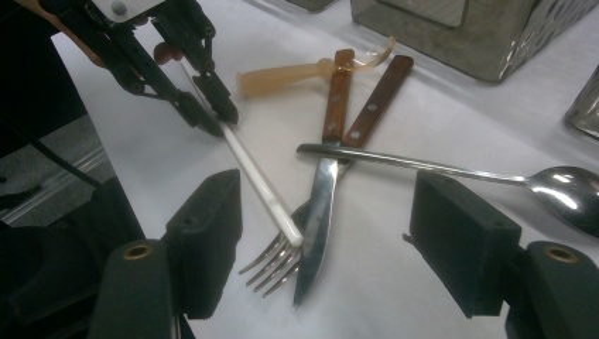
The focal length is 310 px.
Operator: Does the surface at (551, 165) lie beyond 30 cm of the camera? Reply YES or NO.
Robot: NO
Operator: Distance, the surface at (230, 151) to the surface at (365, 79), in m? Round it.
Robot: 0.12 m
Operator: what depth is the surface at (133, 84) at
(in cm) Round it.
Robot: 19 cm
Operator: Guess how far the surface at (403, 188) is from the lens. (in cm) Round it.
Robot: 19 cm
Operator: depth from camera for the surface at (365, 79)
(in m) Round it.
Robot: 0.25 m
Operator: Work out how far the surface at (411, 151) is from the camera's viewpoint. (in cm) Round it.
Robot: 20 cm
